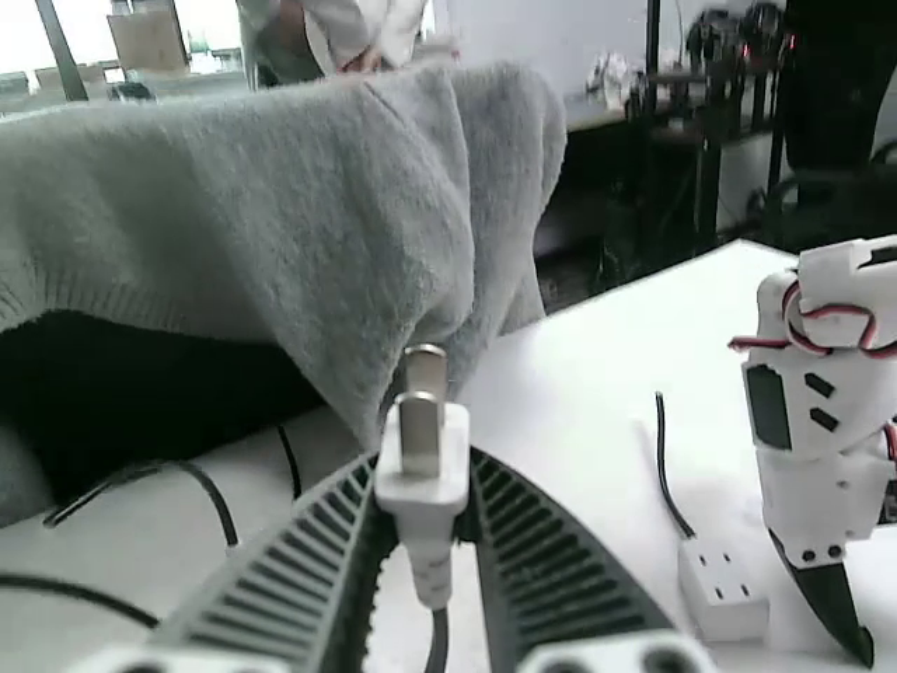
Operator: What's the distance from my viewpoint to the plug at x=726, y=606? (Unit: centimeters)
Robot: About 27.8 centimeters.
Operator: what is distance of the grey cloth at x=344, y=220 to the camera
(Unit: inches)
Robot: About 14.3 inches.
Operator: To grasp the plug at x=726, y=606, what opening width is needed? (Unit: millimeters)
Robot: About 31 millimeters.
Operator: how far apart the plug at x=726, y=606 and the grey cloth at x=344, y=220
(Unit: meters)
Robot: About 0.270 meters.
